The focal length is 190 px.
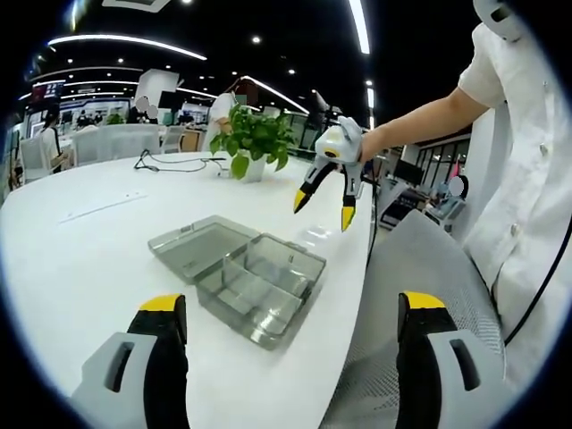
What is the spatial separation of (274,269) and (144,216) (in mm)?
312

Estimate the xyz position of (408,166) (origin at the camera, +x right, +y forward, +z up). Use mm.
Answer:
(2060, 2725, 814)

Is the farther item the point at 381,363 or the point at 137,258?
the point at 137,258

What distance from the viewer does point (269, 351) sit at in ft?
0.546

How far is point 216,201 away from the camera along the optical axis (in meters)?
0.496

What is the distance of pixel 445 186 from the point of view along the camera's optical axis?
5.947 feet

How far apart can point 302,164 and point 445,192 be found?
5.927 ft

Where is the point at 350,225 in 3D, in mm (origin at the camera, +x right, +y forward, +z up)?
(193, 575, -38)

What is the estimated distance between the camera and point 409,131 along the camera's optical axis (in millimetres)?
306

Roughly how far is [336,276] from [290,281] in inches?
3.73

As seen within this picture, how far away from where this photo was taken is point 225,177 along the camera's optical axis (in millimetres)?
735

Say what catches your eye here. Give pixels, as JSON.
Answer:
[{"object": "box", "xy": [234, 308]}]

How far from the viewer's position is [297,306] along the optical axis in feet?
0.622

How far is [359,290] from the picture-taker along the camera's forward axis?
0.298m

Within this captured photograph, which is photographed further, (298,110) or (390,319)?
(298,110)

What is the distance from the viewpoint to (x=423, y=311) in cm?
7.1

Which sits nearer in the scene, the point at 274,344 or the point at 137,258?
the point at 274,344

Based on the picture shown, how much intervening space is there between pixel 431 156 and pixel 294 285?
607.2cm
